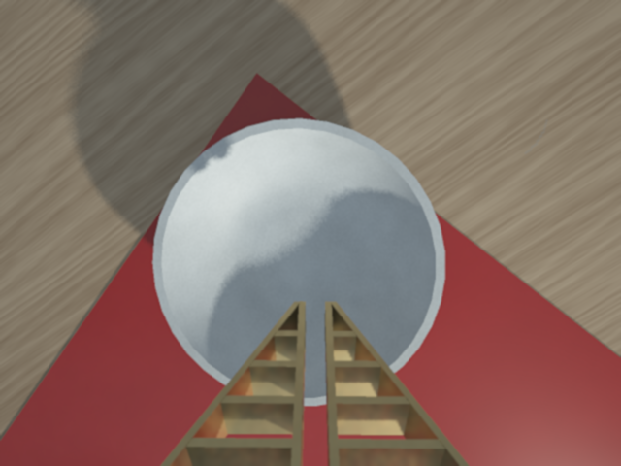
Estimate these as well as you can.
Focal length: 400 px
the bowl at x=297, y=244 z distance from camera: 16 cm
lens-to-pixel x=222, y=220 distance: 15 cm
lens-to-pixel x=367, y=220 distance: 15 cm
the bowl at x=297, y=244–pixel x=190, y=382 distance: 8 cm
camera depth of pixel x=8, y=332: 18 cm
